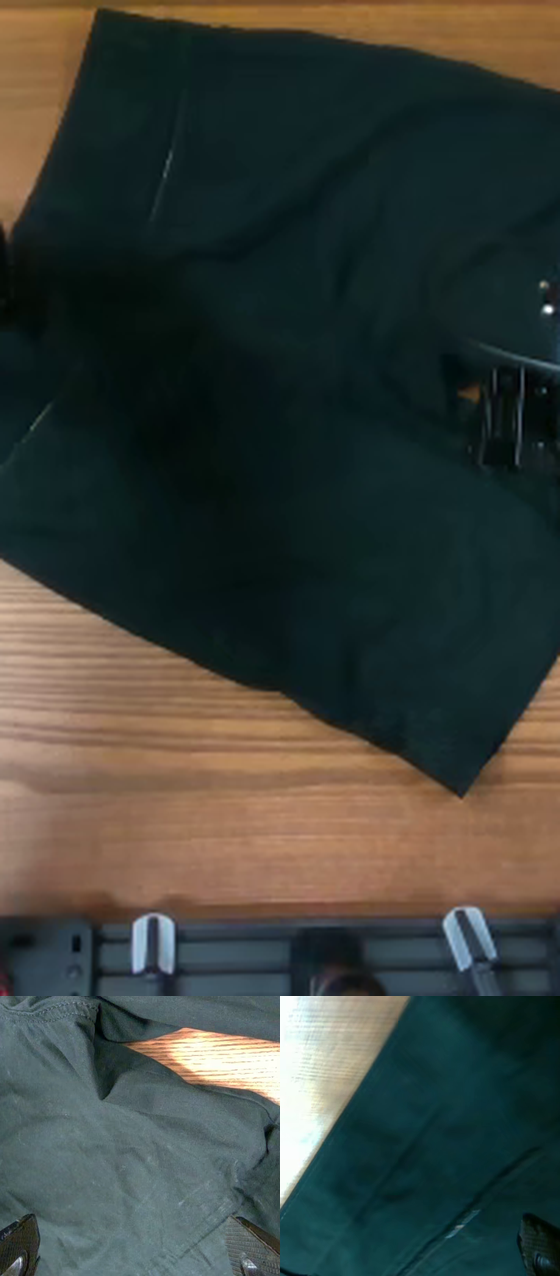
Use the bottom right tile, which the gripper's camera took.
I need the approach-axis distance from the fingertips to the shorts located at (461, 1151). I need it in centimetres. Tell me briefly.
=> Around 4.8 centimetres forward.
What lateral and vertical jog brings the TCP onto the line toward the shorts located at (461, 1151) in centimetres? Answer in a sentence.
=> Adjust 3.5 centimetres right and 0.5 centimetres up.
